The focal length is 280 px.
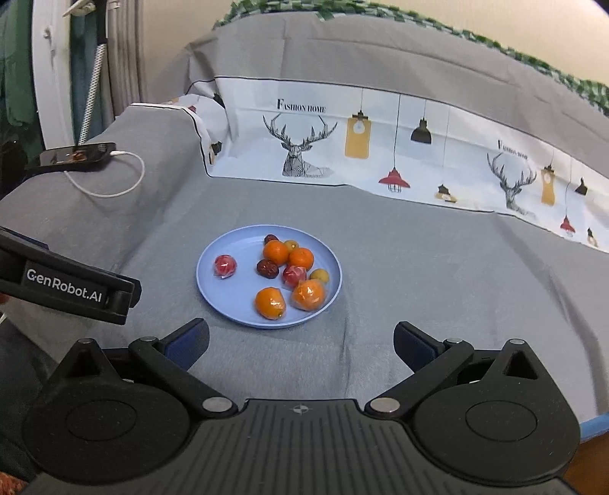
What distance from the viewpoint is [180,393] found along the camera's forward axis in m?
0.060

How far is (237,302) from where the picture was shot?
36.2 cm

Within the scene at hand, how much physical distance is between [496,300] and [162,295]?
51.3 cm

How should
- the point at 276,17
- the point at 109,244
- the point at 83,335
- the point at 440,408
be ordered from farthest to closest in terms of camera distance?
the point at 276,17 → the point at 109,244 → the point at 83,335 → the point at 440,408

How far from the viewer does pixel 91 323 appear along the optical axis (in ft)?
0.975

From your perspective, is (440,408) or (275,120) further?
(275,120)

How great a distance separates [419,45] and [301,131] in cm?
41.2

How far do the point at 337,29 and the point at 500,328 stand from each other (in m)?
0.766

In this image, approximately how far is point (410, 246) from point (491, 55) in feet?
2.127

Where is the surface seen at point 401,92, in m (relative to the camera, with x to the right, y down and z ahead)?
(0.256, -0.420, 0.614)

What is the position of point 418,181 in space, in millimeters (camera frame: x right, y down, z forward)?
(294, -190, 660)

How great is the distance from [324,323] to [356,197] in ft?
1.115

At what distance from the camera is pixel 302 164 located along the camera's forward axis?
672 mm

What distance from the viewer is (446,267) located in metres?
0.448

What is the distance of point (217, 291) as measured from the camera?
1.211 ft

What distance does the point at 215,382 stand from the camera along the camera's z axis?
27.9 centimetres

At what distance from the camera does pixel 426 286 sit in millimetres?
409

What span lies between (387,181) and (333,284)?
0.390m

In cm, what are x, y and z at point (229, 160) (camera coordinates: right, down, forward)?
(-18.5, -24.2, 67.9)

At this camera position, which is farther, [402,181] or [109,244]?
[402,181]

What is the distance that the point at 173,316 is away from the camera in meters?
0.337

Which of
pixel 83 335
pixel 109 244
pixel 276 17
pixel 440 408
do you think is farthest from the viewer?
pixel 276 17
